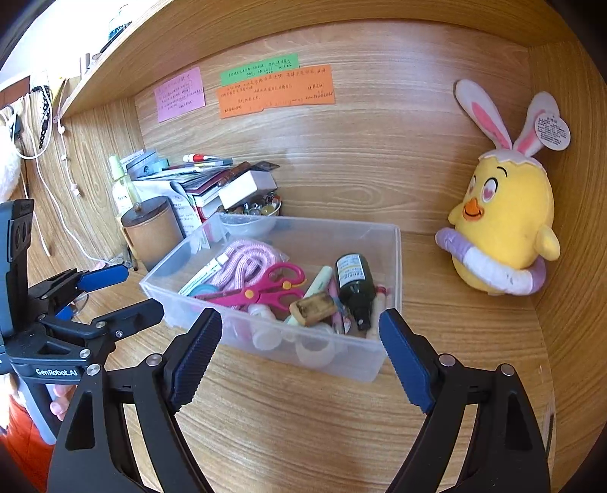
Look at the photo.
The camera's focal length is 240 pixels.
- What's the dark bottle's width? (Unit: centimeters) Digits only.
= 3.8
